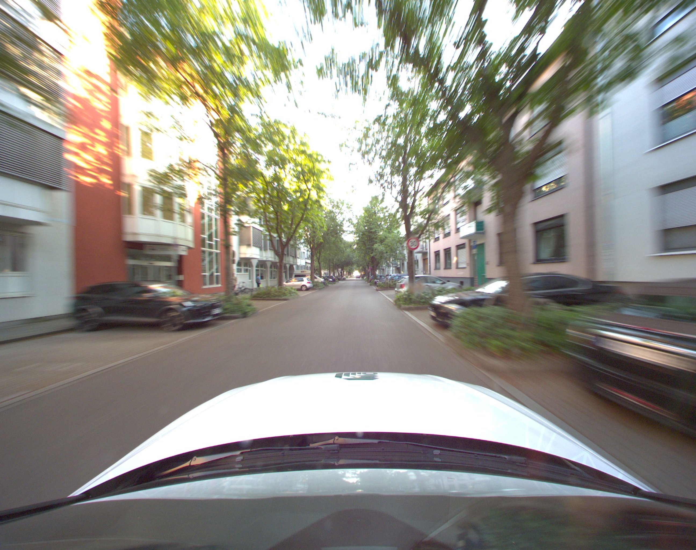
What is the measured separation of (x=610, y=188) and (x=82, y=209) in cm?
2007

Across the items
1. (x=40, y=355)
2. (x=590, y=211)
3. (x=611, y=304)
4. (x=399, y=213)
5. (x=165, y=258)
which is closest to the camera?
(x=611, y=304)

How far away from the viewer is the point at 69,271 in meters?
10.1

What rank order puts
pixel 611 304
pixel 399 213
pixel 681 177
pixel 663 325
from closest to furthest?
pixel 663 325 < pixel 611 304 < pixel 681 177 < pixel 399 213

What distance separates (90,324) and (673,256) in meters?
16.8

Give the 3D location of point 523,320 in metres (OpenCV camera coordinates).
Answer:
(2.95, 0.80, 4.50)

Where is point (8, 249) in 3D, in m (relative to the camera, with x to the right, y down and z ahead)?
(-13.07, -0.89, 9.90)

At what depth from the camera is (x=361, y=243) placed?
40876mm

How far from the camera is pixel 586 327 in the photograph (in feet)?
9.70

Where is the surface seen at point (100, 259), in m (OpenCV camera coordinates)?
(-11.25, -0.61, 11.63)

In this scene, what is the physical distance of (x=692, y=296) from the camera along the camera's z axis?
7.52 ft

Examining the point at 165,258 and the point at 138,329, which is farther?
the point at 165,258

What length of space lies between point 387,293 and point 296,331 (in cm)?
1394

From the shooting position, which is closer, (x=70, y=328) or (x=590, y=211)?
(x=70, y=328)

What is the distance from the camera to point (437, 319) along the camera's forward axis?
7228 millimetres

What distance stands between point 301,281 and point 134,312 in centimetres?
2101

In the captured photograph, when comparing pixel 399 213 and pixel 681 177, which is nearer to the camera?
pixel 681 177

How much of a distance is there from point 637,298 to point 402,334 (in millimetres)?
4485

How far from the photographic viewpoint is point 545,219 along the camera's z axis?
11.9m

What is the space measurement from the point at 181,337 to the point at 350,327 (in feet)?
15.3

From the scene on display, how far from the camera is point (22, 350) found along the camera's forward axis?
5.95 metres

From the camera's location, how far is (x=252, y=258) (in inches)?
1033

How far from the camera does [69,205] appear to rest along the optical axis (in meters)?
10.2
